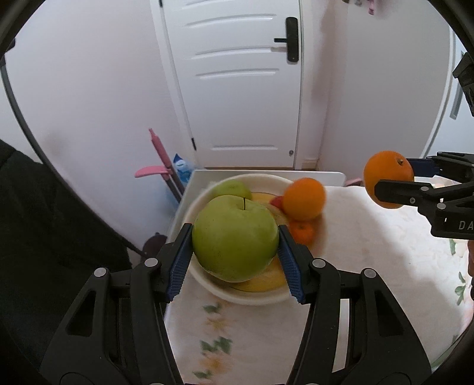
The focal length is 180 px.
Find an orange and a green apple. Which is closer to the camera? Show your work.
Orange: at (305, 197), depth ≈ 21.0 cm
Green apple: at (234, 232), depth ≈ 8.7 cm
Comparison: 8.7 < 21.0
Closer to the camera: green apple
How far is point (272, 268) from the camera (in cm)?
21.4
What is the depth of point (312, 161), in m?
1.333
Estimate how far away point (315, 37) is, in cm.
68.0
